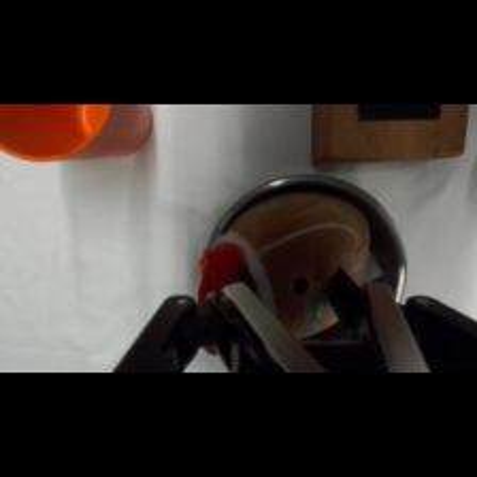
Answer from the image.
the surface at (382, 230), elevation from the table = 5.2 cm
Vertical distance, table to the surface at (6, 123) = 6.3 cm
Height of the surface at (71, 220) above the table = 0.0 cm
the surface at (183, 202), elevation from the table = 0.0 cm
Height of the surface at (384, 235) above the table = 5.2 cm
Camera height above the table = 21.4 cm
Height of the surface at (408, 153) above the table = 3.7 cm
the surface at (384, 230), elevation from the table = 5.2 cm
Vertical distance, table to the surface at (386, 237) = 5.2 cm
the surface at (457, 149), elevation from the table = 3.6 cm
